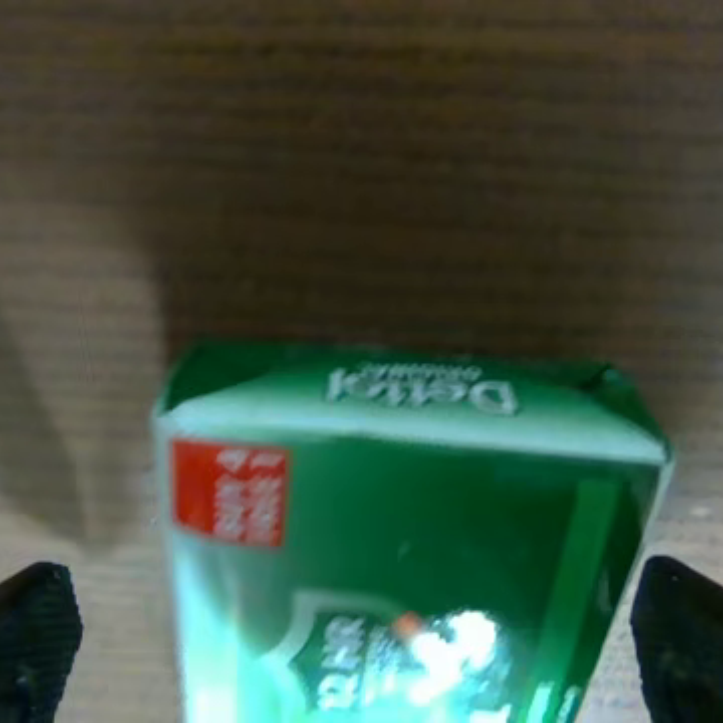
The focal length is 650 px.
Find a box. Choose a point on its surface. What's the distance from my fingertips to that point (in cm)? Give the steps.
Where the fingertips would meet: pixel (331, 593), depth ≈ 9.5 cm
Box: pixel (410, 495), depth ≈ 6.7 cm
Forward = object depth − fingertip depth = 6.7 − 9.5 = -2.8 cm
Right of the fingertips ≈ 0.8 cm
Down from the fingertips ≈ -2.0 cm
Straight-line distance = √(forward² + right² + down²) = √((-2.8)² + 0.8² + (-2.0)²) = 3.5 cm
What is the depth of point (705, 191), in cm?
7.9
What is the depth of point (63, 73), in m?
0.074
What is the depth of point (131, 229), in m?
0.082
